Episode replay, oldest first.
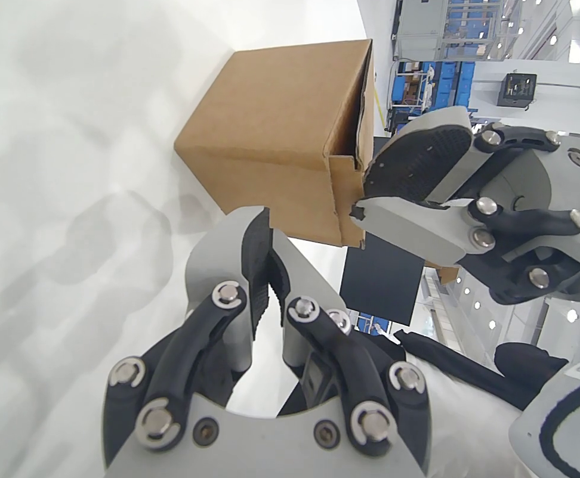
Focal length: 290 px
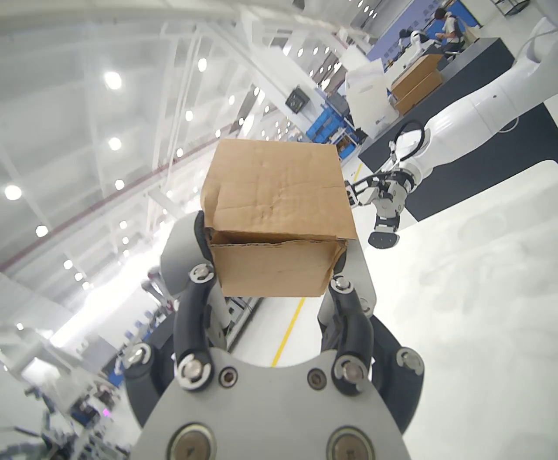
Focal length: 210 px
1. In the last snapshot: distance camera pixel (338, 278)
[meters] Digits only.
0.089
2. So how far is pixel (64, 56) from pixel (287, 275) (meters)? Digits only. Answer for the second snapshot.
7.490
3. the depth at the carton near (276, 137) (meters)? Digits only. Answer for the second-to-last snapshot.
0.126
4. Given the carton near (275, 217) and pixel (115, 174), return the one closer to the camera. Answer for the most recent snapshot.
carton near (275, 217)
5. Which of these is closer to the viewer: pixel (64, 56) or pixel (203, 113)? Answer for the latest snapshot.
pixel (64, 56)
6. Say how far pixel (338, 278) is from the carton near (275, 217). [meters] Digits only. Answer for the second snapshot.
0.040
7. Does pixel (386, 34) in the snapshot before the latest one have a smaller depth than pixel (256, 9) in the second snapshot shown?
Yes.
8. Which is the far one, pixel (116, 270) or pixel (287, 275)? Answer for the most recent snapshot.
pixel (116, 270)
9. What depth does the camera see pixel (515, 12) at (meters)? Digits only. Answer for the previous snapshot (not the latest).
5.419
